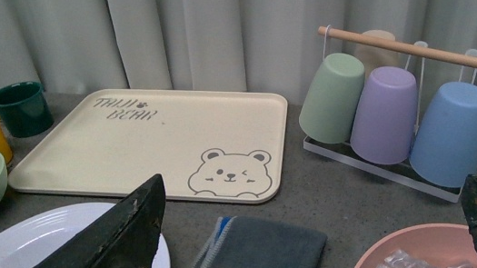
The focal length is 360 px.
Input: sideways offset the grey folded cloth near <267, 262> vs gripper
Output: Left 0.7 inches.
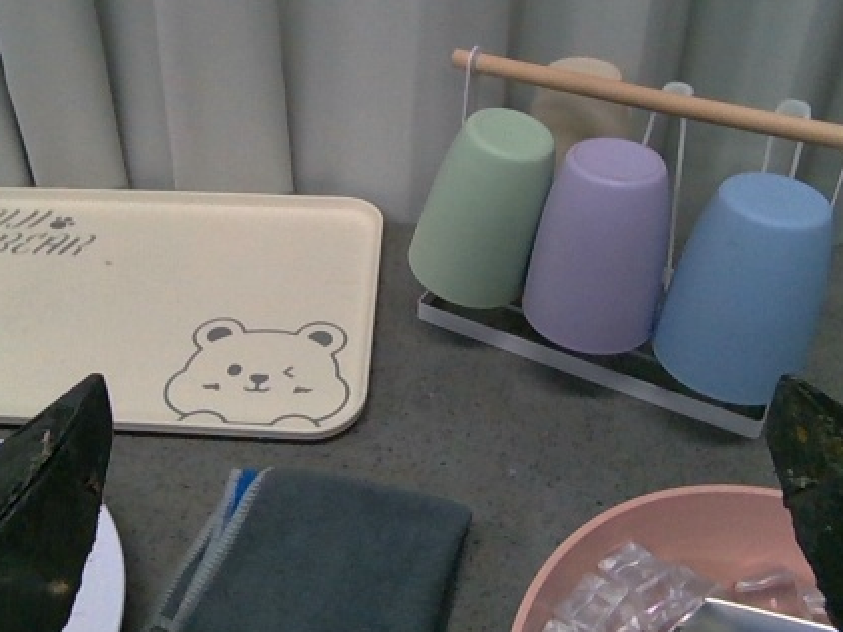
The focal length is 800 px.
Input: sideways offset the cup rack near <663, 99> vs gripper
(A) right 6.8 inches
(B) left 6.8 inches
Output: (A)
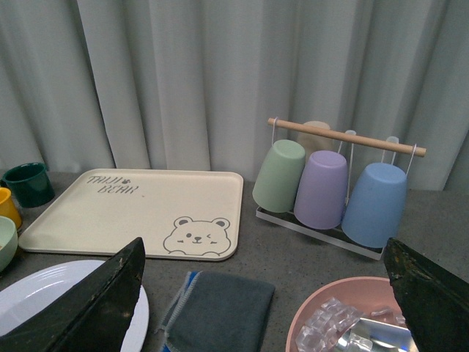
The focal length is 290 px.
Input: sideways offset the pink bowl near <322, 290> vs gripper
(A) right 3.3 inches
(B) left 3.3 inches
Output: (A)
